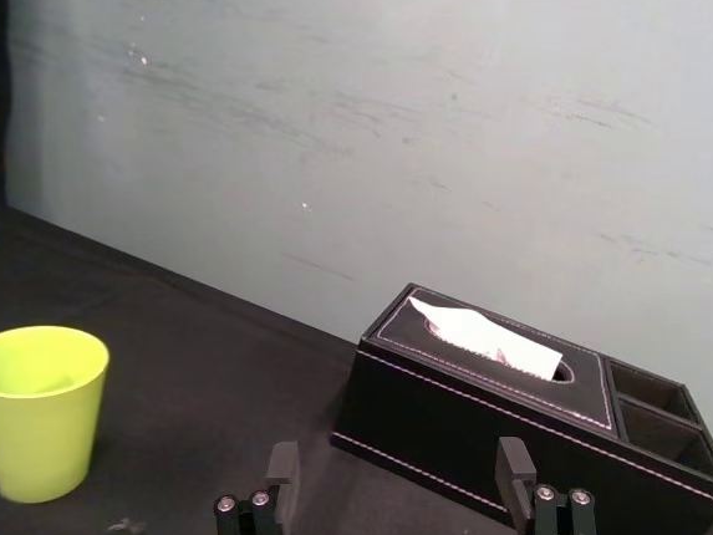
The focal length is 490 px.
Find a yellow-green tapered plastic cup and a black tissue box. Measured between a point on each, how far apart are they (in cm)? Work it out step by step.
Yellow-green tapered plastic cup: pixel (34, 378), depth ≈ 28.0 cm
Black tissue box: pixel (609, 428), depth ≈ 30.0 cm
Offset in the image plane ≈ 34.3 cm
Depth offset = 30.0 - 28.0 = 2.0 cm
Distance = √(offset in the image plane² + depth offset²) = √(34.3² + 2.0²) = 34.4 cm
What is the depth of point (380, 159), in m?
0.694
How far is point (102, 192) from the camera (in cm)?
88.2
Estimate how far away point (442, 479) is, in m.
0.343
